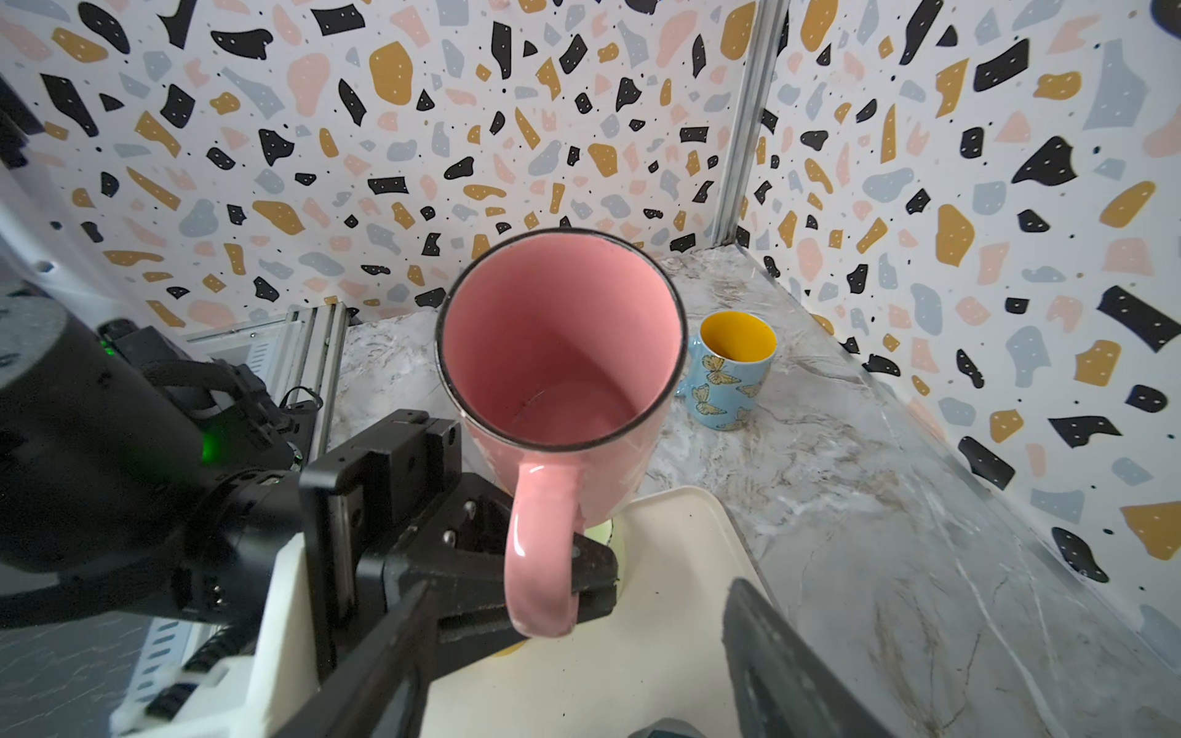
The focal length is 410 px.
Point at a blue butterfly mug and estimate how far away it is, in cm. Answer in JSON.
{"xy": [727, 380], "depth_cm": 45.4}
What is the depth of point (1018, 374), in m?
0.43
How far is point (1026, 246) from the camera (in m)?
0.40
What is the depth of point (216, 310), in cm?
66.0
